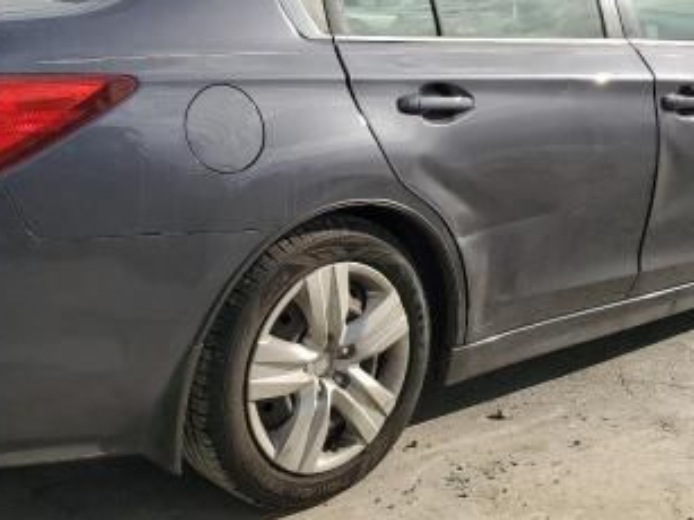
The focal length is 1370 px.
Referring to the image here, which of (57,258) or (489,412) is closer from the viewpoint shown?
(57,258)

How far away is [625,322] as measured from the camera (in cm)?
418

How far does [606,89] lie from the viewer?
3.86 m

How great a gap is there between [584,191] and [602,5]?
0.58m

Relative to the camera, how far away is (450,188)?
11.4 ft

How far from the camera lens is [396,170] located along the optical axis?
10.9 feet

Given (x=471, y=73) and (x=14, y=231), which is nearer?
(x=14, y=231)

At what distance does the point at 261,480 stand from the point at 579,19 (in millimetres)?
1629

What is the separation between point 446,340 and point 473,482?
14.7 inches

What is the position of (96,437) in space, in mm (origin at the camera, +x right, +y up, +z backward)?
(-548, -387, -3004)

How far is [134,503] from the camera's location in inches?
136

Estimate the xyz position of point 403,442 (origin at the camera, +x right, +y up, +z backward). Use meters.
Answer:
(0.16, -0.51, -3.86)

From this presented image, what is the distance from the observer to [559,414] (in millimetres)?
4085

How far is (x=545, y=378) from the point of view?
4.39 meters

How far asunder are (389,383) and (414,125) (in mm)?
654

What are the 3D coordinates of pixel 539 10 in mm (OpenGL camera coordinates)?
(535, 696, -3827)

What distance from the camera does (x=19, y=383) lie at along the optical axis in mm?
2843

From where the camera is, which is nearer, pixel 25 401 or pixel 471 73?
pixel 25 401

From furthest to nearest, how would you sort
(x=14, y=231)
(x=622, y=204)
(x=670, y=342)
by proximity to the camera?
(x=670, y=342) → (x=622, y=204) → (x=14, y=231)

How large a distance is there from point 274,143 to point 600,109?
3.85ft

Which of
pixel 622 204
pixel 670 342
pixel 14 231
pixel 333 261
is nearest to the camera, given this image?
pixel 14 231

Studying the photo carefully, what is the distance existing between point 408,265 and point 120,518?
0.94m

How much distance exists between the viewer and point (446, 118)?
344 centimetres
